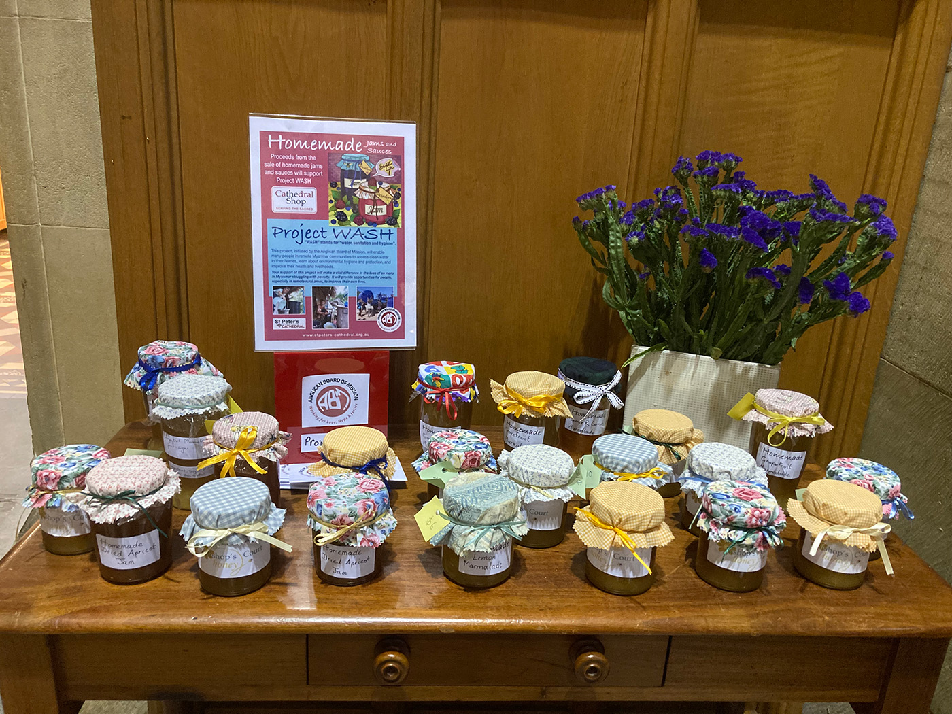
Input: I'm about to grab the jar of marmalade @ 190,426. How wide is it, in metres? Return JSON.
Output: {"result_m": 0.078}
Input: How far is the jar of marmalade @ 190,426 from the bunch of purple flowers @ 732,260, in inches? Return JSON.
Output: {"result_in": 25.1}
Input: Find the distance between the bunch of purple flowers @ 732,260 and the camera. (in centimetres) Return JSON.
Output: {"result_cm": 101.1}
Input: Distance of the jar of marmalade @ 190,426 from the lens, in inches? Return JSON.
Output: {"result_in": 36.0}
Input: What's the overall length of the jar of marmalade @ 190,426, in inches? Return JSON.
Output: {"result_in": 5.6}
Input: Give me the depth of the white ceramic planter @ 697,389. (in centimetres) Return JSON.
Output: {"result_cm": 106.3}
